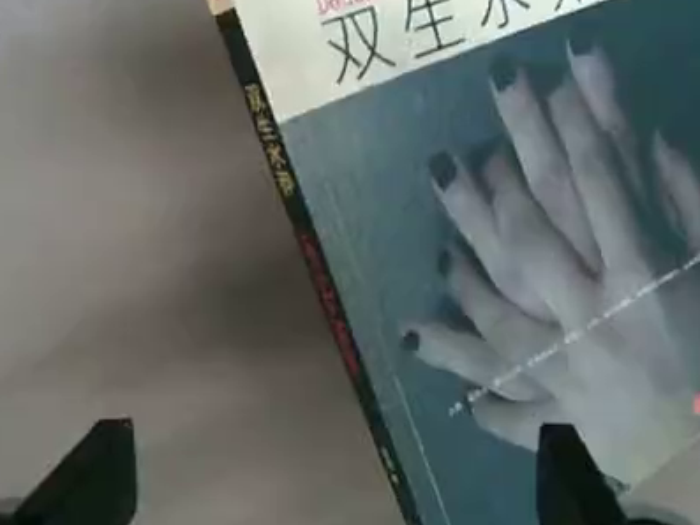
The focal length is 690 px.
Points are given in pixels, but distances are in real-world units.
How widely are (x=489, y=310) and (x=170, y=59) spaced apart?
0.115 m

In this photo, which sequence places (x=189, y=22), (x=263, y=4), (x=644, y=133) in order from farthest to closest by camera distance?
(x=644, y=133) → (x=189, y=22) → (x=263, y=4)

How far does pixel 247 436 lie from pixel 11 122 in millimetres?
117

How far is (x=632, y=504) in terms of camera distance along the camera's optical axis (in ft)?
0.912

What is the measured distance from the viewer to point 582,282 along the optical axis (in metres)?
0.213

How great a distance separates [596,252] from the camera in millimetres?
213

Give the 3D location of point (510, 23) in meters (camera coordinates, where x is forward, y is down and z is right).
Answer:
(0.183, -0.066, 0.044)

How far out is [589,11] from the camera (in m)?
0.191

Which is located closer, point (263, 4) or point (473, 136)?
point (263, 4)

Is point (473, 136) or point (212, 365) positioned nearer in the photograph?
point (473, 136)

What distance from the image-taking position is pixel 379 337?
0.186 m

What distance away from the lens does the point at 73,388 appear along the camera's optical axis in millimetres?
206

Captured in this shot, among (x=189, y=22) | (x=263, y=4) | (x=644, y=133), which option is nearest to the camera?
(x=263, y=4)

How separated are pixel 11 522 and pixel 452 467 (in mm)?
128

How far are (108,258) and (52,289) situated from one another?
18mm

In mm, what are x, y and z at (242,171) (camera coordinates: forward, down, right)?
(201, -27, -31)

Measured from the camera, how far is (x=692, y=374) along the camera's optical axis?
241 millimetres

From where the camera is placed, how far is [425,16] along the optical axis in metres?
0.173

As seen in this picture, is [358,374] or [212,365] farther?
[212,365]

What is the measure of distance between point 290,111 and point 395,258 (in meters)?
0.049

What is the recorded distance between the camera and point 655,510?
0.928 feet

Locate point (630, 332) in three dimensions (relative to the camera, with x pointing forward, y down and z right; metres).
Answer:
(0.225, 0.023, 0.093)
